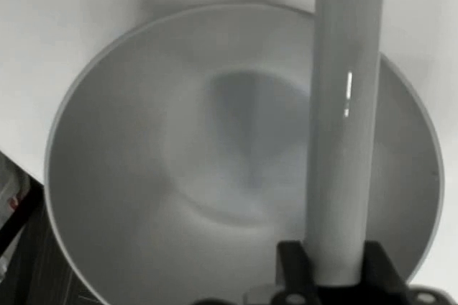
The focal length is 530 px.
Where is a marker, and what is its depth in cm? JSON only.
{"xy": [346, 121], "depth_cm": 14.6}
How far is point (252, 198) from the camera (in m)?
0.302
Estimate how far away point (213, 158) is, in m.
0.291
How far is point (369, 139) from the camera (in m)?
0.151
